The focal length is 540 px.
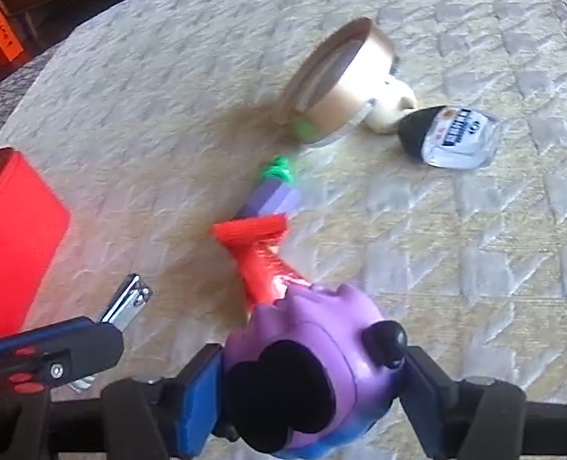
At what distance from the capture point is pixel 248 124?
0.334 meters

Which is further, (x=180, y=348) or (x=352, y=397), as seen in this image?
(x=180, y=348)

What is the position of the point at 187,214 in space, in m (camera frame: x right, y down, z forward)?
(-0.054, -0.009, 0.298)

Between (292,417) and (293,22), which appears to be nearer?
(292,417)

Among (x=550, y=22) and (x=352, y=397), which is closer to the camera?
(x=352, y=397)

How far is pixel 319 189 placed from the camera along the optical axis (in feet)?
0.906

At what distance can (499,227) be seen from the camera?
0.224 m

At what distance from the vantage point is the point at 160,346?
0.801ft

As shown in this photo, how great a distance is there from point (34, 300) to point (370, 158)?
0.696ft

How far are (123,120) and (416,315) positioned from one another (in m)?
0.280

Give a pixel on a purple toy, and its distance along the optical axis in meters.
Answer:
(309, 360), 0.118 meters

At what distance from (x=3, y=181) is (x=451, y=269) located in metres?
0.246

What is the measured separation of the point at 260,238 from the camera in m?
0.238

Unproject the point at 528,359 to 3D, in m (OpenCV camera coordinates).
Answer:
(0.091, 0.049, 0.182)

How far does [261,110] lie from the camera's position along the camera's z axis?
0.339 m

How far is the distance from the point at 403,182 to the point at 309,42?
0.169m

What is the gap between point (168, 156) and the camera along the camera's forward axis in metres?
0.340

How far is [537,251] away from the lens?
0.210 metres
